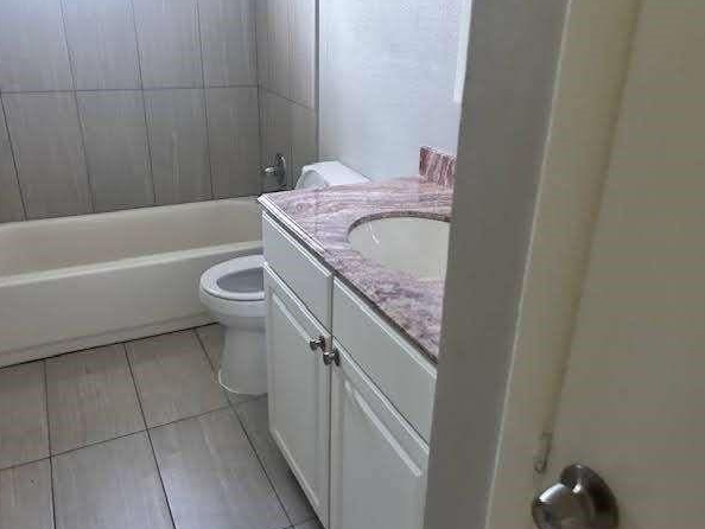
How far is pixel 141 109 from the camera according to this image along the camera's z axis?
2.97 meters

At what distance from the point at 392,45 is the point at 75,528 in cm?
175

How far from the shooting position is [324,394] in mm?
1381

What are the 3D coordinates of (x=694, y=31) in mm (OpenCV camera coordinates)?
(221, -151, 366)

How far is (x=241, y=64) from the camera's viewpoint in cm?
308

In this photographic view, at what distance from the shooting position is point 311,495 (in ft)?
5.22

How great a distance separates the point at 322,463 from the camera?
147cm

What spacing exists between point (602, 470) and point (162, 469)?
5.58ft

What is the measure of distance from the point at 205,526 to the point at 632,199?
1631mm

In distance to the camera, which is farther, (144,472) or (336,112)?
(336,112)

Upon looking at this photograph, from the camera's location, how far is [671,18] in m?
0.38

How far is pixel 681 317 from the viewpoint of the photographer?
402 mm

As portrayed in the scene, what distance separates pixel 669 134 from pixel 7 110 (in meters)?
3.02

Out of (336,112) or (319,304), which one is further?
(336,112)

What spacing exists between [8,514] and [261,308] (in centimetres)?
97

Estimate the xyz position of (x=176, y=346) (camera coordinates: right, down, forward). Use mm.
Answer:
(-786, 368, 2581)

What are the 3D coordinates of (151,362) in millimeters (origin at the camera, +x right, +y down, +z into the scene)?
(-857, 417, 2467)

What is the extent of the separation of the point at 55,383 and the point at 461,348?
2.14 meters

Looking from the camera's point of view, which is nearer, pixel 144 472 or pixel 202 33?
pixel 144 472

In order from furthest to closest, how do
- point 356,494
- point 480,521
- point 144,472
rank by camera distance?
point 144,472 → point 356,494 → point 480,521

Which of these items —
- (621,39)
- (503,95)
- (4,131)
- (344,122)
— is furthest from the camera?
(4,131)

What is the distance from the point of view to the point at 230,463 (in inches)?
75.6

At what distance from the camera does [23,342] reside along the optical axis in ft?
7.78
